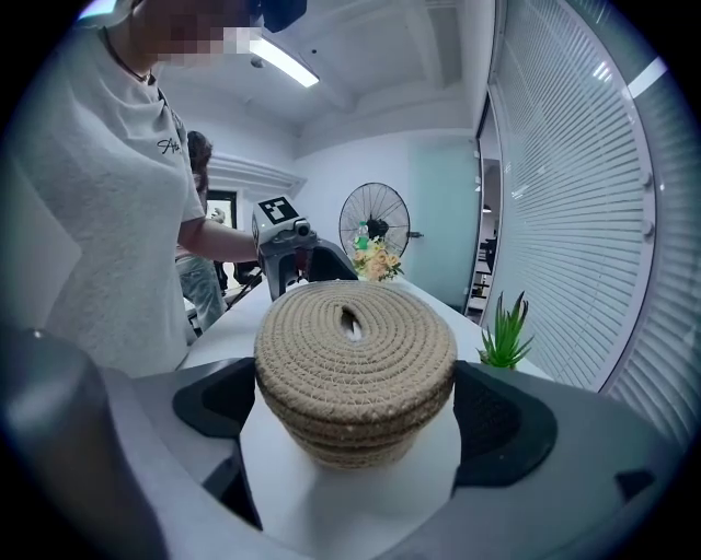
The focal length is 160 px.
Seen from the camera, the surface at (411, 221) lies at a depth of 2.04 m.
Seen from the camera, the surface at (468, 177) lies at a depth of 1.56 m.
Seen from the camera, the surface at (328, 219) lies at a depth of 2.68 m.
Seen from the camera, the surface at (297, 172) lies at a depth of 2.79 m.
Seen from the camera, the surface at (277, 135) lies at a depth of 2.31 m.
